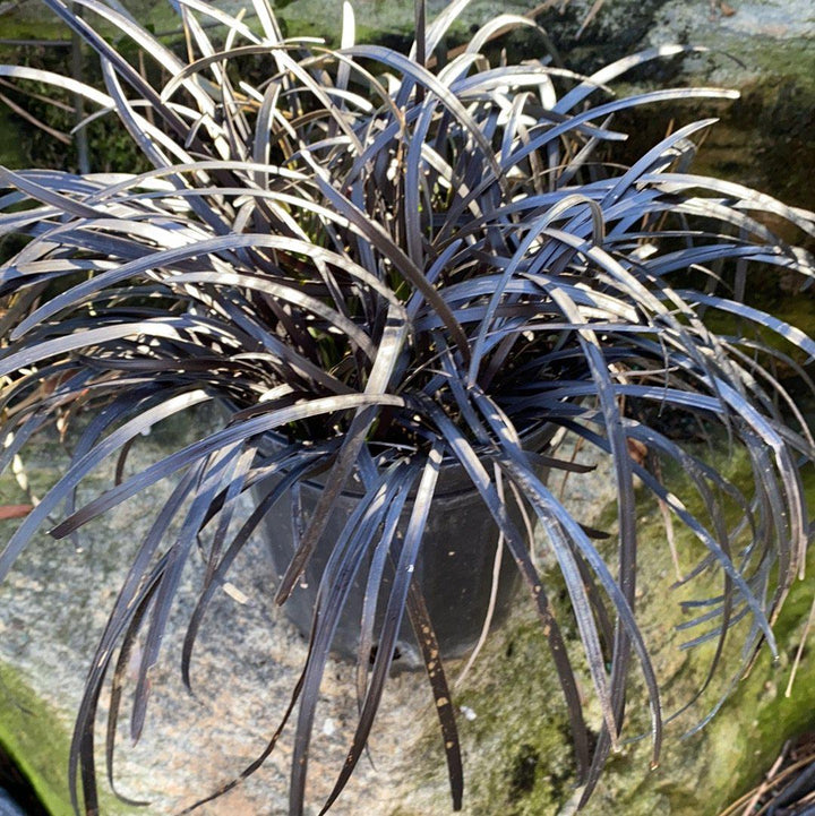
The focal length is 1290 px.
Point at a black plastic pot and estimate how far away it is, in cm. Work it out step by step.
Location: (435, 566)
Endpoints: (274, 566), (512, 559)
Apparent span = √((512 - 274)² + (566 - 559)²) = 238 px
Actual span ≈ 14.0 cm
Distance from the camera = focal length · actual span / apparent span = 1290 · 14.0 / 238 = 75.9 cm
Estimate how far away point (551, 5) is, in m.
0.871
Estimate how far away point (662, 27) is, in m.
0.871
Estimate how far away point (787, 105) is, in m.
0.852
